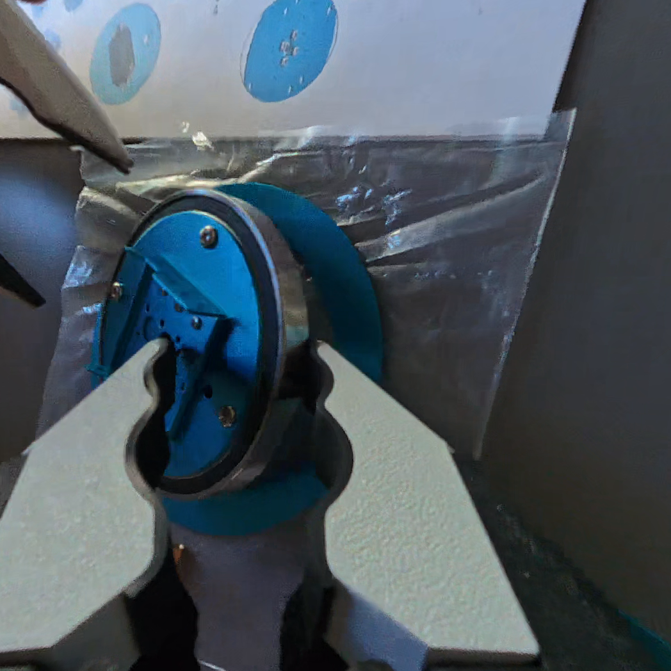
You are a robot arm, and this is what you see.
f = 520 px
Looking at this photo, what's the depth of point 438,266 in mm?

Around 154 mm.

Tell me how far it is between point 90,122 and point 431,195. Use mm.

Approximately 104 mm.

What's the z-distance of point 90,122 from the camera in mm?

Its depth is about 156 mm.

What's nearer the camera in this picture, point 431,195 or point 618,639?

point 618,639

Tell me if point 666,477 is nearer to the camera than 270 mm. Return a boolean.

True

